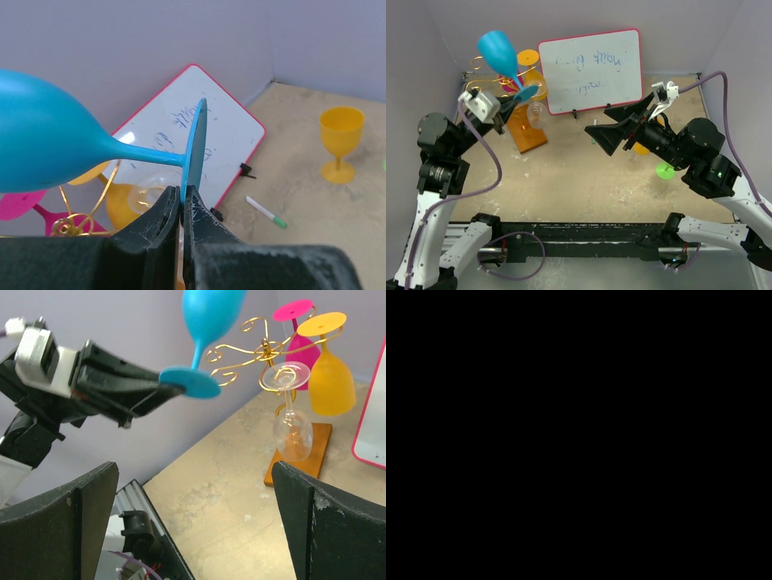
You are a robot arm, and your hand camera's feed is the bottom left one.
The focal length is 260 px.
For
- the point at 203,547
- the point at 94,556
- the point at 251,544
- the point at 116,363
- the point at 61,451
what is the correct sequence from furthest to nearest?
the point at 61,451 > the point at 203,547 > the point at 251,544 > the point at 116,363 > the point at 94,556

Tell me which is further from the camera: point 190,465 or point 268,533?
point 190,465

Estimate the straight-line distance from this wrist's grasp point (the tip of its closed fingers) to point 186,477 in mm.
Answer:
666

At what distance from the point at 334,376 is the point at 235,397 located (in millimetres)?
490

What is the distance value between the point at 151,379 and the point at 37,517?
0.260m

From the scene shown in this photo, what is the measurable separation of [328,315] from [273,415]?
412 mm

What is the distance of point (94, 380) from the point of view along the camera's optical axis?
0.295 m

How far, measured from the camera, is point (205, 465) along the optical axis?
0.809 metres

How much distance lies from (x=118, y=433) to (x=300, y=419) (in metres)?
0.538

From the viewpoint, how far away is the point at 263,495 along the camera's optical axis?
647 mm

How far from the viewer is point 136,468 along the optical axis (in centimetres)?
87.5

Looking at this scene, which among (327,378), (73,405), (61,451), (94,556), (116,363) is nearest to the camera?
(94,556)

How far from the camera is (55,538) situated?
0.084m

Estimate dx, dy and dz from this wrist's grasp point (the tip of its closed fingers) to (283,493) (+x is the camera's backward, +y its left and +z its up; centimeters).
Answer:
(1.8, -4.5, -1.2)

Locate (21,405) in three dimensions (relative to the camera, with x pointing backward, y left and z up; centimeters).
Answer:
(-33.9, 22.1, 3.8)

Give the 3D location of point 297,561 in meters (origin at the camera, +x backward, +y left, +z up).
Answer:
(-0.114, -0.046, -0.056)

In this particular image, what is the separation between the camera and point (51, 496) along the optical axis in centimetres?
9.3

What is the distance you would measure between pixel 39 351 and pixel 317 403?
46.1 centimetres

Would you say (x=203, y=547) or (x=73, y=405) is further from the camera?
(x=203, y=547)

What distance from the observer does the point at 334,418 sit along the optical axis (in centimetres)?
71.6

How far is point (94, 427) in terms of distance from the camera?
75.4 centimetres

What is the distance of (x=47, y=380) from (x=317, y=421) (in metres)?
0.681

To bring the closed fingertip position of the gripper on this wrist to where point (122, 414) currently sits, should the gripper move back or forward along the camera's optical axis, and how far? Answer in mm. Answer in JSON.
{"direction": "forward", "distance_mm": 197}

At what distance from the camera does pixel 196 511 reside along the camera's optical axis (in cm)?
70.5

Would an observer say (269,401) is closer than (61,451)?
No

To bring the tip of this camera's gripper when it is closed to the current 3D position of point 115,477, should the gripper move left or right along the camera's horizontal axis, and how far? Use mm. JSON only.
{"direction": "left", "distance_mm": 44}

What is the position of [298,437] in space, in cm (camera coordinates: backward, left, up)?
(-45.5, -18.5, -0.4)
